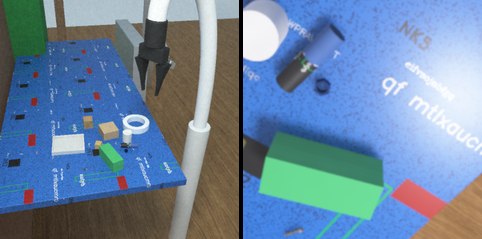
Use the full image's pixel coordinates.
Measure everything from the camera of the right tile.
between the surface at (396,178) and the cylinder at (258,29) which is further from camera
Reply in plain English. Of the surface at (396,178) and the cylinder at (258,29), the more distant from the viewpoint is the surface at (396,178).
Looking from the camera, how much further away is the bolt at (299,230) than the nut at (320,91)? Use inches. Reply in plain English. In this image, the bolt at (299,230) is behind the nut at (320,91) by roughly 2.9 inches.
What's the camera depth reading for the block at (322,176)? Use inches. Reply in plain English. From the lens, the block at (322,176) is about 13.1 inches away.
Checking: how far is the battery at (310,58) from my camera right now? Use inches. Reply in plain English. The depth of the battery at (310,58) is 12.2 inches.
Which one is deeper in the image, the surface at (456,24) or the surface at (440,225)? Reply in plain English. Comparing how far the surface at (440,225) and the surface at (456,24) are from the camera, the farther is the surface at (440,225).
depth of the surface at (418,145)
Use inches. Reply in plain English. Measured from the camera, the surface at (418,145) is 14.4 inches away.
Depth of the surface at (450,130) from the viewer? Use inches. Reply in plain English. The distance between the lens and the surface at (450,130) is 14.1 inches.
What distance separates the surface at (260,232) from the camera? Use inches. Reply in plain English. The distance from the camera to the surface at (260,232) is 16.7 inches.
